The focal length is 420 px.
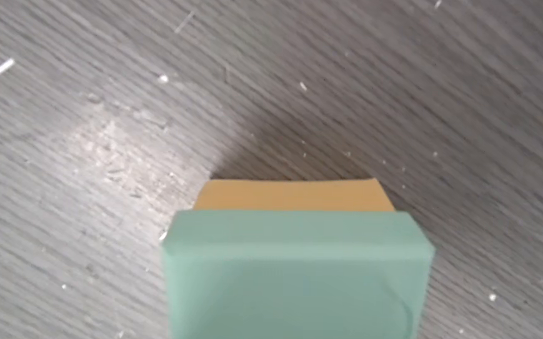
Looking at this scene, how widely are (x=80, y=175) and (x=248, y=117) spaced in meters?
0.050

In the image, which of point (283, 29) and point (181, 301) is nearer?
point (181, 301)

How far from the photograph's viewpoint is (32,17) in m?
0.109

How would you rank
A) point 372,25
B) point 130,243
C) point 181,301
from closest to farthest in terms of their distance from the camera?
point 181,301 < point 372,25 < point 130,243

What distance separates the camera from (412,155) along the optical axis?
0.114m

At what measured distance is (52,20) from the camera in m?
0.109

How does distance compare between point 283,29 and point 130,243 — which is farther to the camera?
point 130,243

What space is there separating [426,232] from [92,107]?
3.91 inches

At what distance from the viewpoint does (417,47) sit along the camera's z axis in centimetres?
10.4

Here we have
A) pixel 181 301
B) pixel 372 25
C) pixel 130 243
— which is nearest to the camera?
pixel 181 301

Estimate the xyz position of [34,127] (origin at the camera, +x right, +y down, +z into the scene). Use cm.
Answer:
(-6.4, -1.1, 11.9)

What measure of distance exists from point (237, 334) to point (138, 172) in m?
0.061

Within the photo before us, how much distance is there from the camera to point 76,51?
111 mm

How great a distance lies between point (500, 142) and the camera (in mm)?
111

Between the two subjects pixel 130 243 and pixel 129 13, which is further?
pixel 130 243

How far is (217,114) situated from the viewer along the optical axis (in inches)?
4.48

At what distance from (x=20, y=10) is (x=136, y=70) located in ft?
0.102

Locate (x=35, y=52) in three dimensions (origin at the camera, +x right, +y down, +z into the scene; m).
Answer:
(-0.061, -0.029, 0.112)

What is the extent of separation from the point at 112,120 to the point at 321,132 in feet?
0.185

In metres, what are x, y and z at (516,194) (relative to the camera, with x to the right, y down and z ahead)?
(0.071, 0.007, 0.116)

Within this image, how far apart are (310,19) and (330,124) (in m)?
0.027

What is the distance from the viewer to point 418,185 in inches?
4.60

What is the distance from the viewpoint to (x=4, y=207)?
0.127m
